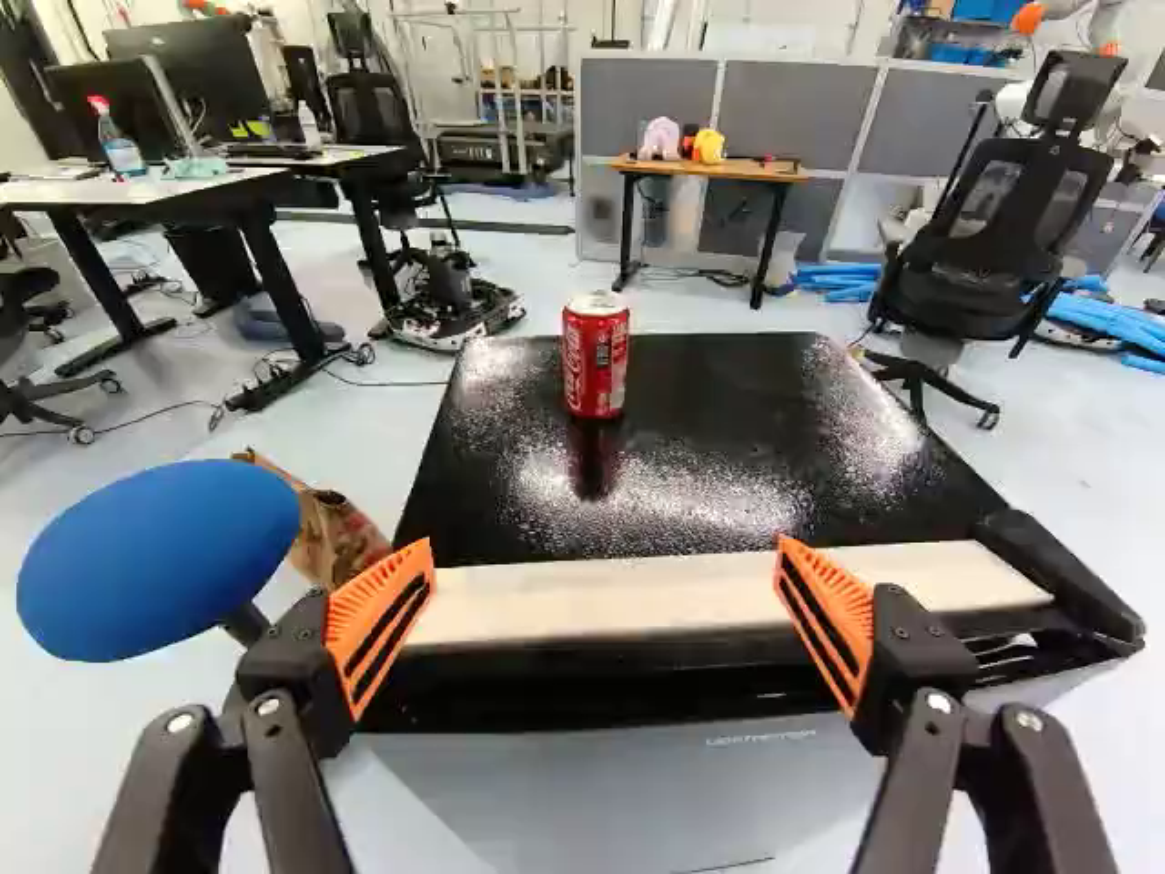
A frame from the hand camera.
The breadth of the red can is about 57 millimeters.
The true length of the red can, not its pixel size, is 107 millimeters.
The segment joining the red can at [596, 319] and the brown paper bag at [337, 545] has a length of 989 millimeters.
